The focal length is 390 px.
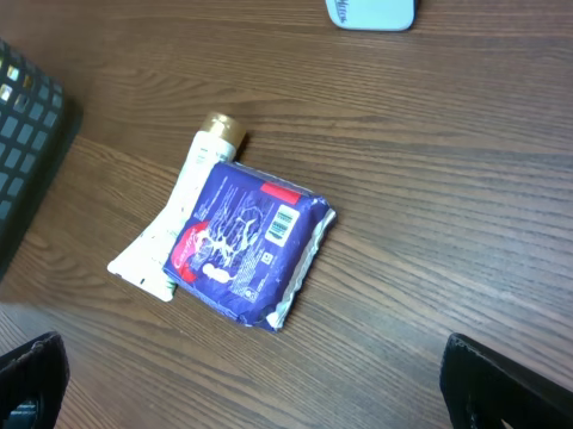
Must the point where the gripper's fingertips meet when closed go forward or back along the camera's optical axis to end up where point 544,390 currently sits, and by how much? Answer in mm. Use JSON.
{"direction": "back", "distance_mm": 26}

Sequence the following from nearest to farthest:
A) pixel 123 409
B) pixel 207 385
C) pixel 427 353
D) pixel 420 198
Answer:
pixel 427 353 < pixel 420 198 < pixel 207 385 < pixel 123 409

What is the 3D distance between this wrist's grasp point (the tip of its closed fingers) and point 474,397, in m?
0.049

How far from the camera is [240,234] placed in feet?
1.131

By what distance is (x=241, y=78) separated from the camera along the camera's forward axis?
0.470m

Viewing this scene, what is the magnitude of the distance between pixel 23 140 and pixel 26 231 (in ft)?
0.485

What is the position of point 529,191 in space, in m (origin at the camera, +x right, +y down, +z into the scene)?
(0.193, -0.019, 0.325)

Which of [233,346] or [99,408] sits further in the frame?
[99,408]

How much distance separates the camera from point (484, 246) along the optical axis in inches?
12.86

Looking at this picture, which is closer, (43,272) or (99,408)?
(99,408)

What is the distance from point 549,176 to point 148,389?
42.7cm

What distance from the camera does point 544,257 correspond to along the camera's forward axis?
12.19 inches

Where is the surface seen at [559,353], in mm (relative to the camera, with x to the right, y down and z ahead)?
(193, 99, 291)

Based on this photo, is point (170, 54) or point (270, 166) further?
point (170, 54)

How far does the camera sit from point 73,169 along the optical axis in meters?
0.549

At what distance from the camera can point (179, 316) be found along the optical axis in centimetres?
41.6

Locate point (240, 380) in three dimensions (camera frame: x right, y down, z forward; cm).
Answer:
(-4.5, 16.1, 37.2)

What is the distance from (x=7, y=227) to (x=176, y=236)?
0.311 metres

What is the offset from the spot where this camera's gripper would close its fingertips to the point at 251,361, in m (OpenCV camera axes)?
(-0.026, 0.108, 0.278)

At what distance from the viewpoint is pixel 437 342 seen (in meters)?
0.321

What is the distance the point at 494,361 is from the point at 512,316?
26.7 cm

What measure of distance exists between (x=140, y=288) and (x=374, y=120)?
321mm

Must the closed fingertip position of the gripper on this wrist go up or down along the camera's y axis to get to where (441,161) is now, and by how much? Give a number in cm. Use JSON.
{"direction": "up", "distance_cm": 8.2}

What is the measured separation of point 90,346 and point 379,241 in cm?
36.3

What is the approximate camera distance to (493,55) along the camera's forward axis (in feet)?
1.194

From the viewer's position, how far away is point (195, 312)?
409 millimetres

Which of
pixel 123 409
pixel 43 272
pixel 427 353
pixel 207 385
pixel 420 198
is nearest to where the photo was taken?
pixel 427 353
